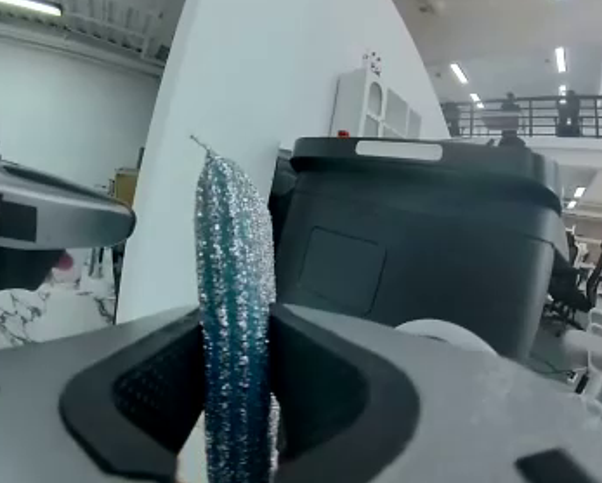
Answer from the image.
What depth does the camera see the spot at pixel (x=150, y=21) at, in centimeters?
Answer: 195.5cm
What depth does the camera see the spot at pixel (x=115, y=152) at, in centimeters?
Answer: 305.9cm
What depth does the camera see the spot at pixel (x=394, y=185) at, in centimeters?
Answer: 44.4cm
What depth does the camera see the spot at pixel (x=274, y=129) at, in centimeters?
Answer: 50.0cm
